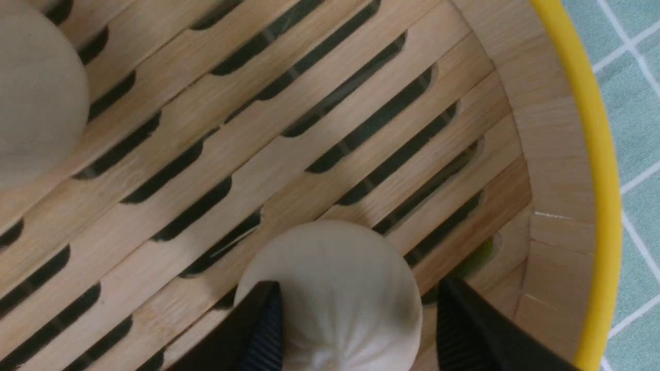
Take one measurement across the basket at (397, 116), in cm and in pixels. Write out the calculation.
Physical size ≈ 17.3 cm
Opposite edges: (27, 185), (617, 185)
Apparent size = 617 - 27 = 590 px
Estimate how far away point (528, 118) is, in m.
0.151
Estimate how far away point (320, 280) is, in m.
0.119
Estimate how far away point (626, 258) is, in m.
0.204
